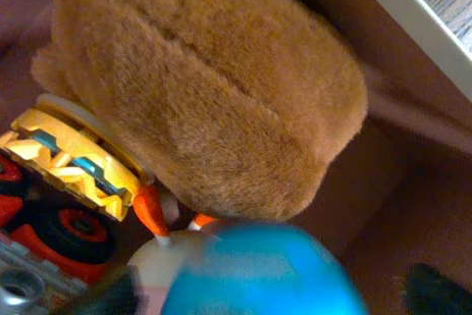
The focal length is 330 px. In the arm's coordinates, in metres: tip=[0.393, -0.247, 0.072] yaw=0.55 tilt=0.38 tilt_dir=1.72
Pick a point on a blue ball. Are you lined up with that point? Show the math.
Blue ball: at (255, 276)
Spot straight below the gripper: (274, 282)
Offset right in the picture ~ -0.007 m
Offset up in the picture ~ 0.008 m
Picture right, in the arm's axes = (cos(yaw), sin(yaw)) = (cos(0.55), sin(0.55)) = (0.853, 0.523)
Picture up, in the arm's axes = (-sin(yaw), cos(yaw)) = (-0.523, 0.853)
Move = offset right * picture right + offset up * picture up = -0.007 * (0.853, 0.523) + 0.008 * (-0.523, 0.853) = (-0.010, 0.003) m
Goal = tip + move = (0.393, -0.247) + (-0.010, 0.003) = (0.383, -0.244) m
Distance to move = sqrt((-0.010)**2 + 0.003**2) = 0.010 m
Lined up (within 0.02 m)? 0.010 < 0.02, so yes
